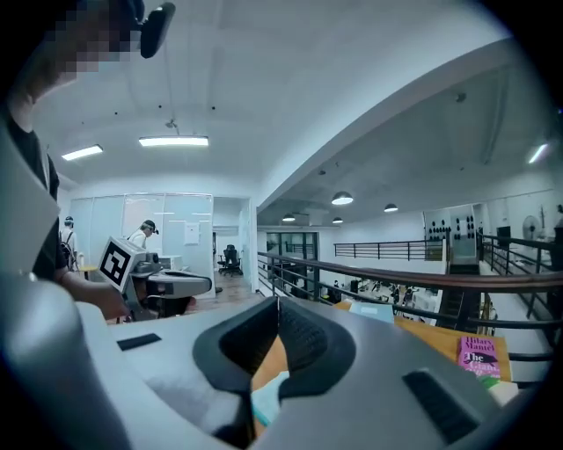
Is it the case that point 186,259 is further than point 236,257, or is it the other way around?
point 236,257

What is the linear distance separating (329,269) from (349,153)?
10.616 feet

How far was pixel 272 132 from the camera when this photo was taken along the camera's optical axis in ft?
7.95

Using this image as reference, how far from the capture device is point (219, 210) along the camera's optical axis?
16.570ft

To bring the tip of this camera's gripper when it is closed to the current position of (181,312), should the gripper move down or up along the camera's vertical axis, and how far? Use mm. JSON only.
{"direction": "down", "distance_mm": 104}

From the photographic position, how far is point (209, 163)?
2.82m

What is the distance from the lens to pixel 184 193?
8.409ft

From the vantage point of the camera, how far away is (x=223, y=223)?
5.17 metres

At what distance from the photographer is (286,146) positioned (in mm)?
1903

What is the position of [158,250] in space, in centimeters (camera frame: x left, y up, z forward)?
(263.0, -41.0, 223.9)

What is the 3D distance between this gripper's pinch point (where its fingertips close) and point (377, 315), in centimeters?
75.2

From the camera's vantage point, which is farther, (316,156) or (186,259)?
(186,259)

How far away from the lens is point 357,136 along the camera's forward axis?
96.6cm

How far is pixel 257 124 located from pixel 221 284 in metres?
4.26

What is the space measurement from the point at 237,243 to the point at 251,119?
470.3cm

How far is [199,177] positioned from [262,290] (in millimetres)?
3029

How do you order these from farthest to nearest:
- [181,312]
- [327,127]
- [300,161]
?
[300,161], [327,127], [181,312]

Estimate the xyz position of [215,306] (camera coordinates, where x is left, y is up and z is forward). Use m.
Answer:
(1.296, -1.487, 2.268)

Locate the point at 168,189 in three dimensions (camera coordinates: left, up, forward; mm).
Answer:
(2565, 942, 2412)

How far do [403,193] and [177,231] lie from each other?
25.497ft

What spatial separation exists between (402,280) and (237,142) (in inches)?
141.62

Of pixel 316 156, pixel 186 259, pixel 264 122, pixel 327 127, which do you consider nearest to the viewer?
pixel 327 127

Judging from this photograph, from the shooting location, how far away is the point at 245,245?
354.3 centimetres

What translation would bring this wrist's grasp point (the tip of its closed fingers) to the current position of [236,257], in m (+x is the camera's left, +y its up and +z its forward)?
(1.721, -0.976, 4.745)

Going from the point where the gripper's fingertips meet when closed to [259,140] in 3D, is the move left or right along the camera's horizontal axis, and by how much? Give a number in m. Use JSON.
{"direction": "left", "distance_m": 0.513}

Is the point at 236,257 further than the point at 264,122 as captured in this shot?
Yes

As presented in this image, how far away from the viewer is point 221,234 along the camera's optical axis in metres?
5.47
